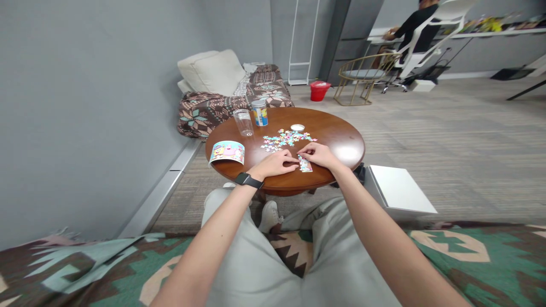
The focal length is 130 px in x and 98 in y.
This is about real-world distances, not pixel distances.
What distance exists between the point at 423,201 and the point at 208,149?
1.13 m

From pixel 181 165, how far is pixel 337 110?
2.05 metres

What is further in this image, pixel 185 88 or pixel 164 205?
pixel 185 88

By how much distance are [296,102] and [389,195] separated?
81.87 inches

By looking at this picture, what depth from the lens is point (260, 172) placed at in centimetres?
33.5

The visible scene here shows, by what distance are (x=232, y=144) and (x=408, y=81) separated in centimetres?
391.9

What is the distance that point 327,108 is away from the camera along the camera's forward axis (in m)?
1.89

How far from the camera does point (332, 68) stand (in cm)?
253.6

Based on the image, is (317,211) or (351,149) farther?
(317,211)

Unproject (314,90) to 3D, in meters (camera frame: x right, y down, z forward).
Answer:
(0.663, -1.284, 2.018)

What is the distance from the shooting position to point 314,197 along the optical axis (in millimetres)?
861

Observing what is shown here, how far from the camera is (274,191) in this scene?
67.7 cm

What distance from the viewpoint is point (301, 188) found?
1.171 feet

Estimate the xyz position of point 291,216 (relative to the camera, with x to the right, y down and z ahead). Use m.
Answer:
(0.088, 0.357, 0.570)

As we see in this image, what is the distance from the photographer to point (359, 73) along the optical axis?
1.61m

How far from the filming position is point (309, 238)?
44.0 cm

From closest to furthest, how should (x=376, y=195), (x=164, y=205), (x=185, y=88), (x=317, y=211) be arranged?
(x=317, y=211)
(x=376, y=195)
(x=164, y=205)
(x=185, y=88)

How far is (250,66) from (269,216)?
3013 mm

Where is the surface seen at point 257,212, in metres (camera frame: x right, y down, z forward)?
(-0.084, 0.482, 0.819)

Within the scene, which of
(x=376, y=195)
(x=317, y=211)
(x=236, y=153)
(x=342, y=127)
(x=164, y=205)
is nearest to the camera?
(x=236, y=153)

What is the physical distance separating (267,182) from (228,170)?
126 mm

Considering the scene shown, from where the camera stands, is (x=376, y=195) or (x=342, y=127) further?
(x=376, y=195)

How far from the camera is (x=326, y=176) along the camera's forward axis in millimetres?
362
